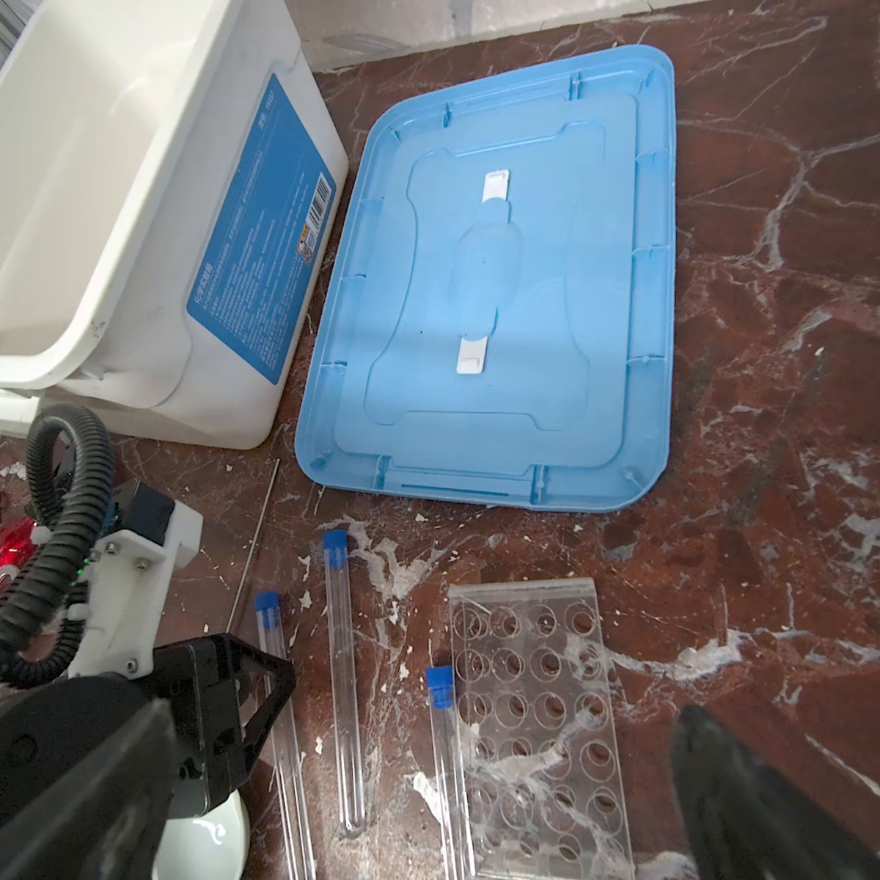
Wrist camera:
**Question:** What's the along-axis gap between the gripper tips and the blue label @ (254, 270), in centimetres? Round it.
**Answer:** roughly 30 centimetres

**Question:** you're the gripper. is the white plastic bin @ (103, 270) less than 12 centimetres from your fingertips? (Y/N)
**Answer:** N

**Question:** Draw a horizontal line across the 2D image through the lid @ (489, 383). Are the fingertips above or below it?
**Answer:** below

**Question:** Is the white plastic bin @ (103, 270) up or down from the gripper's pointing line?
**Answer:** up

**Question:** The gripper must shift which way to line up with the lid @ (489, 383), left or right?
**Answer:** right

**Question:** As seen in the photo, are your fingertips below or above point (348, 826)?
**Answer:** above

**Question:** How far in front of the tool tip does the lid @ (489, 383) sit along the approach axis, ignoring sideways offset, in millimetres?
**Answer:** roughly 253 millimetres

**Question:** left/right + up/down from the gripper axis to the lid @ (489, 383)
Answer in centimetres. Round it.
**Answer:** 5 centimetres to the right; 3 centimetres down

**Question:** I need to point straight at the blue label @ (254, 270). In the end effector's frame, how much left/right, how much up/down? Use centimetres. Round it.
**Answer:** 11 centimetres to the left; 3 centimetres up

